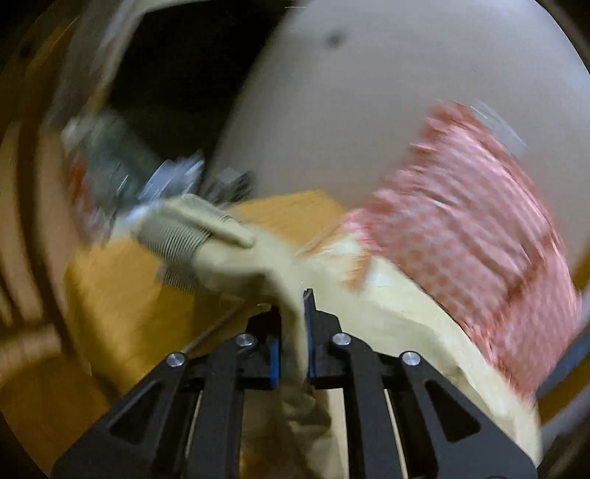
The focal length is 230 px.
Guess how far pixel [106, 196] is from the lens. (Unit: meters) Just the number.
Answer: 0.625
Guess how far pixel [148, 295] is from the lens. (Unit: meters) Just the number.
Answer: 0.162
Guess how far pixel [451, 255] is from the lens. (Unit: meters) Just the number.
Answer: 0.434
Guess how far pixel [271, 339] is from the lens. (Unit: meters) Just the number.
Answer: 0.083
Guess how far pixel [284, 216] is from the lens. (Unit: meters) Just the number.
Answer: 0.413
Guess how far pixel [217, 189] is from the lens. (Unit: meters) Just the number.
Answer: 0.771
